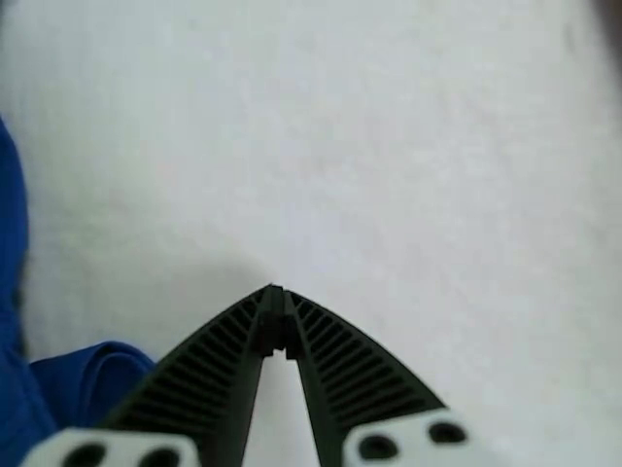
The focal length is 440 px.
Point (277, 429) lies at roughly 14.9 centimeters from the camera.
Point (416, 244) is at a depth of 14.8 centimeters.
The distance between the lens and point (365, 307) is 14.9 centimeters.
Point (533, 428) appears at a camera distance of 14.5 centimeters.
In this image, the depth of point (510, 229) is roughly 14.5 centimeters.
